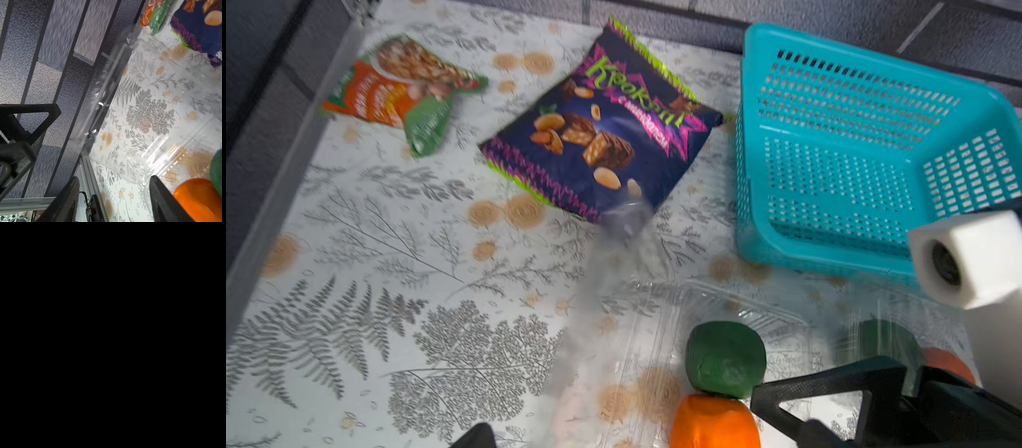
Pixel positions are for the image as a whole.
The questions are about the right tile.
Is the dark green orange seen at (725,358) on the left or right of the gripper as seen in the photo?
right
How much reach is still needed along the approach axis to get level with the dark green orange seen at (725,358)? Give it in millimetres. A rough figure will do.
128
